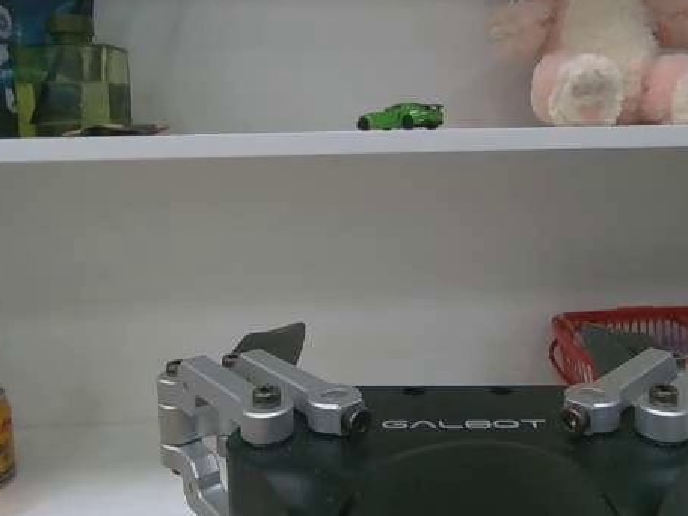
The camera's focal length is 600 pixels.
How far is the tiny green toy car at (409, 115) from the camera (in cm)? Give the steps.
Physical size ≈ 7.7 cm
Edge pixels: (359, 117), (442, 115)
Size in pixels = √((442 − 359)² + (117 − 115)²) = 83 px
Depth = focal length × physical size / size in pixels = 600 × 7.7 / 83 = 55.7 cm
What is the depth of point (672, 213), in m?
0.758
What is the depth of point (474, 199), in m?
0.734
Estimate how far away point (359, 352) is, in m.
0.741
